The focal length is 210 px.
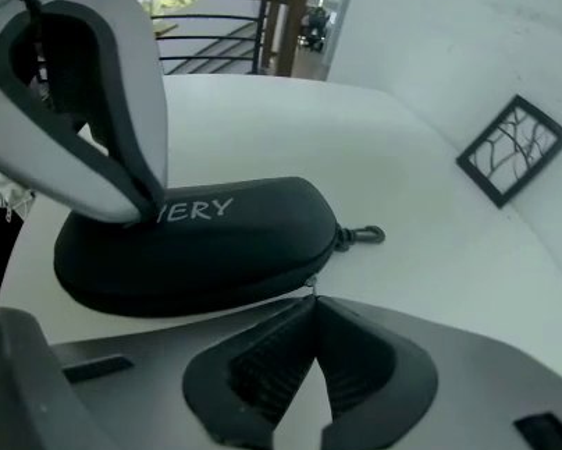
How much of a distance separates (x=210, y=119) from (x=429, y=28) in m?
0.498

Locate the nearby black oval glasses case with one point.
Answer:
[210,241]

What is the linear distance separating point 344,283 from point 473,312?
12.2 cm

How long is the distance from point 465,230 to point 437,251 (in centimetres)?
6.3

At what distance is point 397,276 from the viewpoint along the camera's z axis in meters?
0.154

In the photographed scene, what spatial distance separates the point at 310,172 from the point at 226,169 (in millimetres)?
89

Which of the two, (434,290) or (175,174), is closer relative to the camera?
(434,290)

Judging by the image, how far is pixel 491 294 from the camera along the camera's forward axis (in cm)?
13.9

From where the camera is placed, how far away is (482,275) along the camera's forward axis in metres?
0.152

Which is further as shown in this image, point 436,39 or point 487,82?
point 436,39

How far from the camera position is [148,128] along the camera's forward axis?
7.1cm

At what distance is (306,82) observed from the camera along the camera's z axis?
38.4 centimetres

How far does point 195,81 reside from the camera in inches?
13.58

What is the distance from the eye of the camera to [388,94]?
43.3 cm

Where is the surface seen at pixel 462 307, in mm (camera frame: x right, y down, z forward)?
(150, 76, 136)

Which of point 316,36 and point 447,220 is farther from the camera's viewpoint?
point 316,36

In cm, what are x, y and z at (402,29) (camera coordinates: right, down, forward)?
(28.7, -48.3, 33.1)

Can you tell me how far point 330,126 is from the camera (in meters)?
0.283
